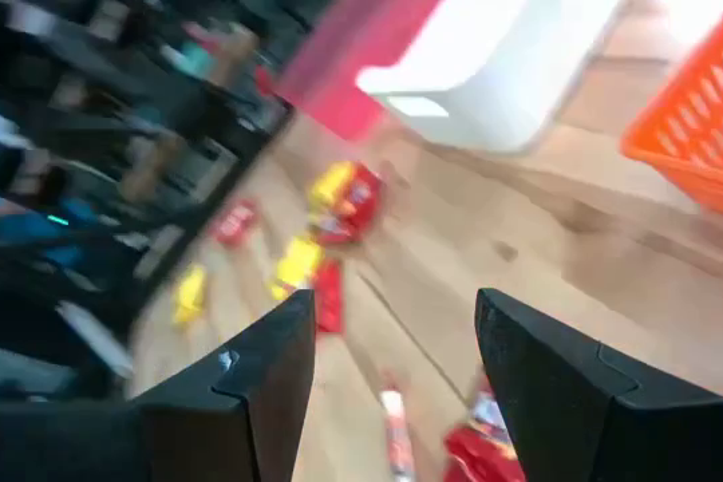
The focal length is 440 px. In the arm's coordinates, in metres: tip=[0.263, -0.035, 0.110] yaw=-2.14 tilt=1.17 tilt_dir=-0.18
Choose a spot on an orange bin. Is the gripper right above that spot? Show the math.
Orange bin: pixel (711, 133)
Where the gripper would land: (592, 421)
Error right in the picture ~ 0.090 m
Error up in the picture ~ 0.100 m
Picture right, in the arm's axes = (cos(yaw), sin(yaw)) = (cos(-2.14), sin(-2.14)) = (-0.539, -0.842)
Picture up, in the arm's axes = (-sin(yaw), cos(yaw)) = (0.842, -0.539)
Move = error right * picture right + error up * picture up = 0.090 * (-0.539, -0.842) + 0.100 * (0.842, -0.539) = (0.036, -0.130) m
Goal = tip + move = (0.263, -0.035) + (0.036, -0.130) = (0.299, -0.165) m
Length of the move = sqrt(0.036**2 + (-0.130)**2) = 0.135 m
Lined up (within 0.02 m)? 0.135 >= 0.02, so no
